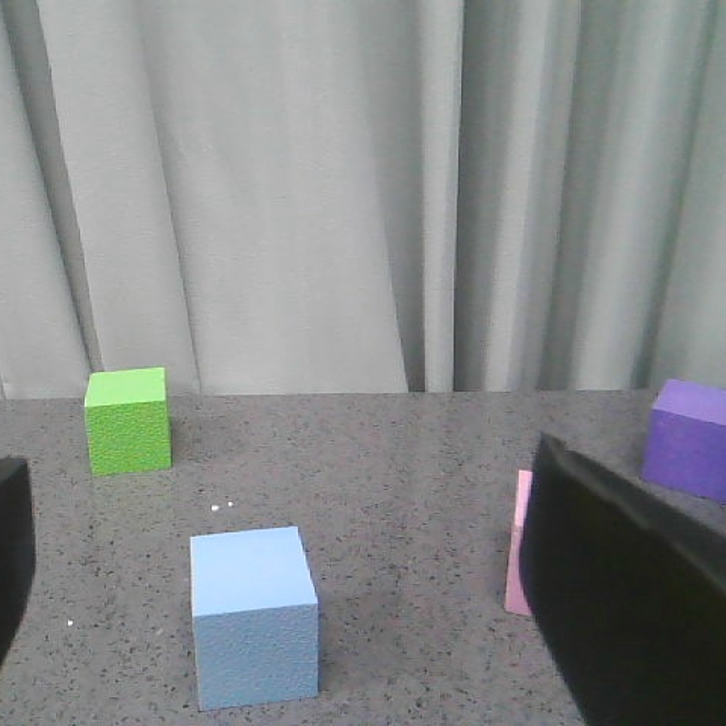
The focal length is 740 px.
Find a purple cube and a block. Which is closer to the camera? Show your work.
Purple cube: pixel (694, 454), depth ≈ 52.1 cm
Block: pixel (251, 589), depth ≈ 36.7 cm
Comparison: 36.7 < 52.1
Answer: block
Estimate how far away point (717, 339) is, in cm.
69.4
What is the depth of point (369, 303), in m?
0.665
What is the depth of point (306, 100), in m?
0.611
